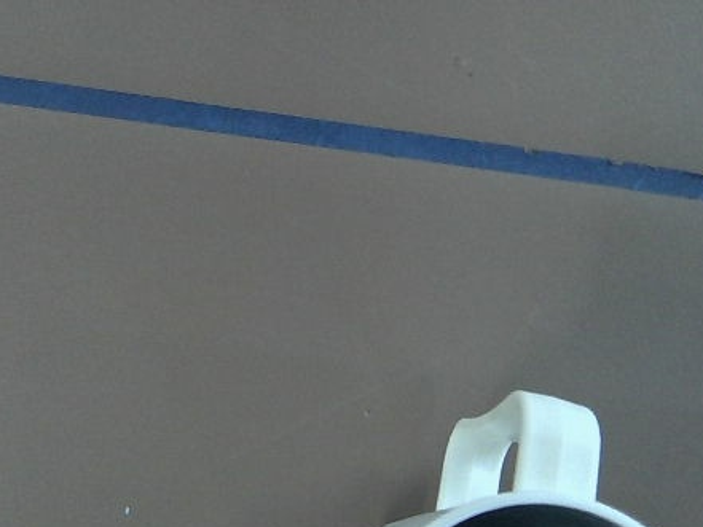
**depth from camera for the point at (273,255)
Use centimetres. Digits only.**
26

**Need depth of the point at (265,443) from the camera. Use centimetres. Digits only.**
26

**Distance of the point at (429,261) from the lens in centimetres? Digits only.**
27

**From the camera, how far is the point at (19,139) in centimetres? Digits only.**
26

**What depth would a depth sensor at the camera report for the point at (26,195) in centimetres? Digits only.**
26

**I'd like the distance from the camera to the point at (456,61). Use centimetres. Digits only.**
28

